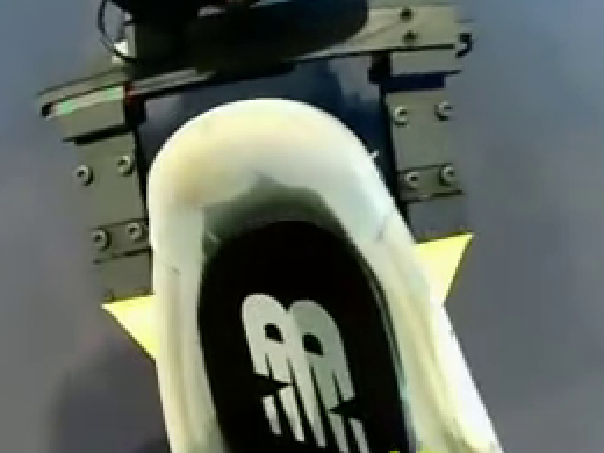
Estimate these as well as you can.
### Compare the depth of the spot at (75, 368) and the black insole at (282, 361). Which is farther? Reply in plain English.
Comparing how far the spot at (75, 368) and the black insole at (282, 361) are from the camera, the farther is the spot at (75, 368).

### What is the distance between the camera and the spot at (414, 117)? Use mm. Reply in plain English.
Along the camera's viewing axis, the spot at (414, 117) is 143 millimeters out.

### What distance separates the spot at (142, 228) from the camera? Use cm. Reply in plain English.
The range from the camera to the spot at (142, 228) is 14.4 centimeters.

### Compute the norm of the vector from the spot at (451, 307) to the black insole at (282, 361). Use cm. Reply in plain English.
In the real scene, the spot at (451, 307) and the black insole at (282, 361) are separated by 8.7 centimeters, point to point.

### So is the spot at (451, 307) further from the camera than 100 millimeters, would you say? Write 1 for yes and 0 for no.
1

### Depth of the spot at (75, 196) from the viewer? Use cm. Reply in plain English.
The spot at (75, 196) is at a depth of 20.6 centimeters.

